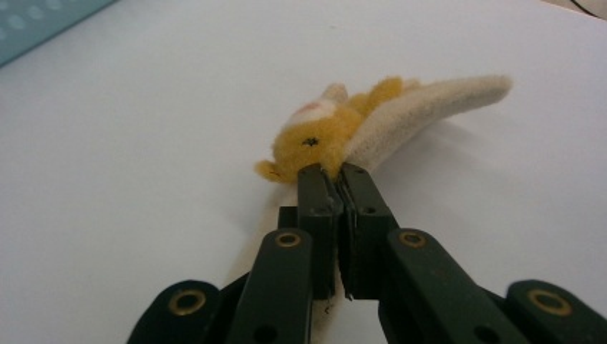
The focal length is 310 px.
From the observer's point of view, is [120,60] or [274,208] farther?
[120,60]

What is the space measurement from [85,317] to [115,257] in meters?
0.030

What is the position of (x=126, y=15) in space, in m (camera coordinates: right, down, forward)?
(-0.153, -0.136, 0.267)

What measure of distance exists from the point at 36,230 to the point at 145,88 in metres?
0.112

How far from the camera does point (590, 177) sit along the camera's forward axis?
183 millimetres

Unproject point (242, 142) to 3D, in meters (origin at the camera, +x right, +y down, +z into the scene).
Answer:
(-0.039, -0.019, 0.200)

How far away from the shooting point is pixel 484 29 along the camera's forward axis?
253 millimetres

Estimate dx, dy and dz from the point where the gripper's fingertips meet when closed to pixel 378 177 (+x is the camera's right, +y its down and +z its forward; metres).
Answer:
(0.036, -0.003, 0.072)

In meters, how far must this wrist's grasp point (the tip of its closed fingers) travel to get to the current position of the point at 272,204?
0.071

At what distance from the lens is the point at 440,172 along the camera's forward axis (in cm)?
18.7

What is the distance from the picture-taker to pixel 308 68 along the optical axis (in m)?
0.234

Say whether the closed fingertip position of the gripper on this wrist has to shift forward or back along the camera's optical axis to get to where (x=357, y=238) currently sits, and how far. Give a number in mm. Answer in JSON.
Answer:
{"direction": "back", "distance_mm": 38}

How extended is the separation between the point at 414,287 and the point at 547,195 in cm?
17.2

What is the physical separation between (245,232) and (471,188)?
132 millimetres

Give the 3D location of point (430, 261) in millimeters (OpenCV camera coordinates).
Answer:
(26, 18, 62)

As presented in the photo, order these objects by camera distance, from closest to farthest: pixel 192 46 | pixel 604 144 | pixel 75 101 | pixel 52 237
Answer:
pixel 52 237 < pixel 604 144 < pixel 75 101 < pixel 192 46

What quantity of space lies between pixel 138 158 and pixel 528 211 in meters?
0.234

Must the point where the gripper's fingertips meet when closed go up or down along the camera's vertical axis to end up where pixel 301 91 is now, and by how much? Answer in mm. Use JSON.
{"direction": "up", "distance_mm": 64}

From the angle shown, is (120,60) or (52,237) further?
(120,60)

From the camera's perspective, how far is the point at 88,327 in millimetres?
147

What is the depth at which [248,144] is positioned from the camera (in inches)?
7.85

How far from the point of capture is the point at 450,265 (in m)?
0.061

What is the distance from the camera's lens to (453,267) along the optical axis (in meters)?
0.060

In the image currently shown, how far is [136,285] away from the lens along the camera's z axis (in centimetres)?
15.6

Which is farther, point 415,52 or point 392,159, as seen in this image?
point 415,52

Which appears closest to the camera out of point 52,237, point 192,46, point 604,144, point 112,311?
point 112,311

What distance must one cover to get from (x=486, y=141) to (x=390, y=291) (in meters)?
0.168
